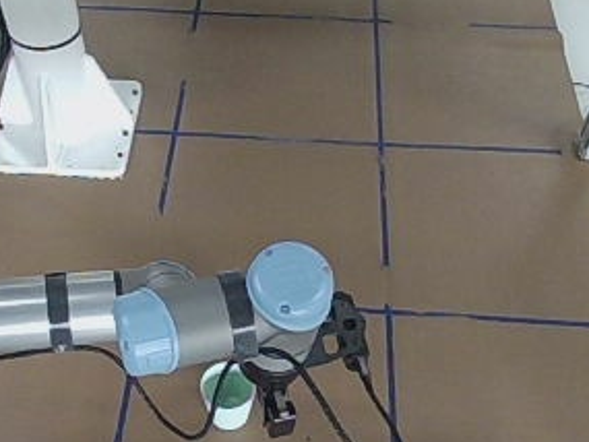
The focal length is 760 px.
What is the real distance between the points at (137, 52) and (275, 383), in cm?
107.4
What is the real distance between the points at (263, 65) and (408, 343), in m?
0.746
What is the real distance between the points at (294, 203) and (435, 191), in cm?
26.1
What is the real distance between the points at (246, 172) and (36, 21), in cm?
44.1
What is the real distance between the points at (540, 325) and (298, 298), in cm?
72.2
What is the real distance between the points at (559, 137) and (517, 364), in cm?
54.5
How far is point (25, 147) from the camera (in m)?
1.437
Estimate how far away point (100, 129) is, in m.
1.440
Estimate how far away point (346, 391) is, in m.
1.157
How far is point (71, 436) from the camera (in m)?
1.112
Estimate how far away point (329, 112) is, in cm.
152.0
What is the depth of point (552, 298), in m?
1.259
